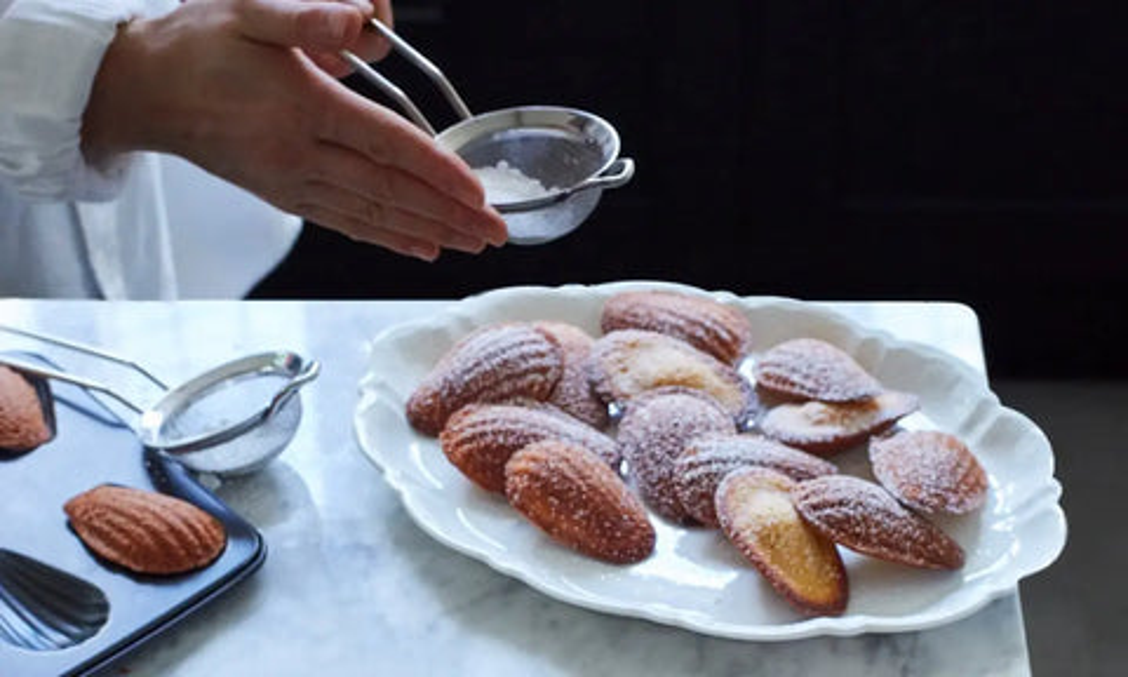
A ruler laid along the white scalloped platter would read about 11.7 inches.
Between the madeleine cookie at x=508, y=436 and the white scalloped platter at x=708, y=558, the distance is 4.1 inches.
The Euclidean distance from the powdered sugar pile at x=508, y=184 to the cookie on baking tray at x=146, y=530 measures 10.0 inches.
